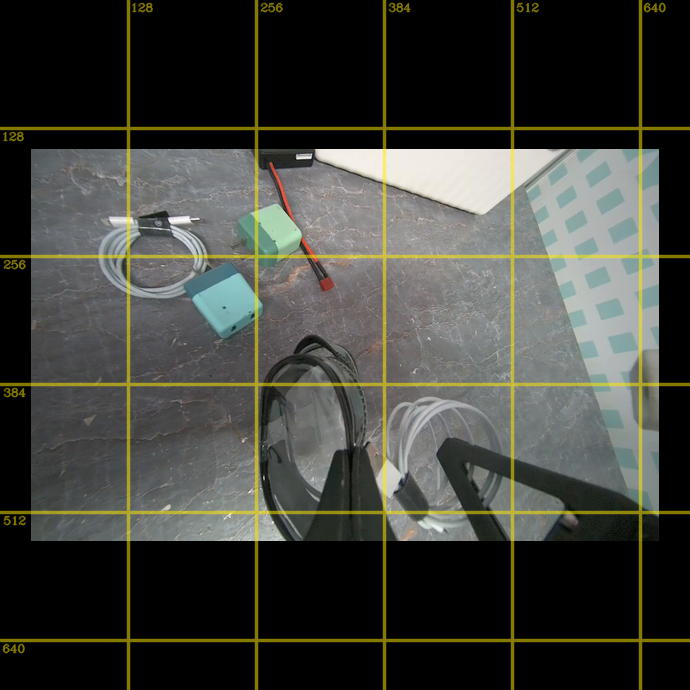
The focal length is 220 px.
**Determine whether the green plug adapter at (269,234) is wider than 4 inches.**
No.

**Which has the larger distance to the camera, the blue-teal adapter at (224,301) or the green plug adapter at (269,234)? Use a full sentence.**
Of the blue-teal adapter at (224,301) and the green plug adapter at (269,234), the more remote from the camera is the green plug adapter.

